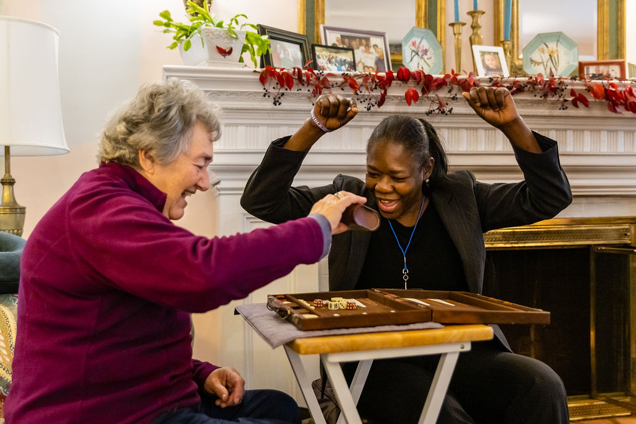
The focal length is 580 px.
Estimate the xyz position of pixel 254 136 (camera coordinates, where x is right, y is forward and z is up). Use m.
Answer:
(-0.23, 2.14, 0.28)

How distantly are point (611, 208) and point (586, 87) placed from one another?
530 millimetres

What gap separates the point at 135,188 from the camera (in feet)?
3.55

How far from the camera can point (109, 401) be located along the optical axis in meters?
1.01

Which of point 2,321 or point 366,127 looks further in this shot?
point 366,127

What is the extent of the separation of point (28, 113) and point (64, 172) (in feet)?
1.63

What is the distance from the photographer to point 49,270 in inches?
39.1

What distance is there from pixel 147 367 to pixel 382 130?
3.09 ft

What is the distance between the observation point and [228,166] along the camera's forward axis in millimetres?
2092

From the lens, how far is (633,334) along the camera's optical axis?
7.97 ft

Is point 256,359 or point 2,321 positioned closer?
point 2,321

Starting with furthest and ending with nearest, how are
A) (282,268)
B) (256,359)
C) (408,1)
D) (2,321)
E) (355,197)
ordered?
(408,1) > (256,359) > (2,321) > (355,197) > (282,268)

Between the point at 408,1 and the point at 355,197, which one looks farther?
the point at 408,1

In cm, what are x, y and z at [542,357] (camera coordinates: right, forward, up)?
(99, 255, -64)

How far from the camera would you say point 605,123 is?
2.36 metres

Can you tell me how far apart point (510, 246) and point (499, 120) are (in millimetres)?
931

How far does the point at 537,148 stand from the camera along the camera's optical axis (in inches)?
63.9

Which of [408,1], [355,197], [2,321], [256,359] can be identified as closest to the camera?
[355,197]

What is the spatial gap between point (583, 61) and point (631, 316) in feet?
3.64

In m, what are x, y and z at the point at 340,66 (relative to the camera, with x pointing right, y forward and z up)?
(0.09, 2.30, 0.57)

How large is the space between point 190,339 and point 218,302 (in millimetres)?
348

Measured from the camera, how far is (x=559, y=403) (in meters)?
1.33

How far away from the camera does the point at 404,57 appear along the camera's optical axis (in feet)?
7.96
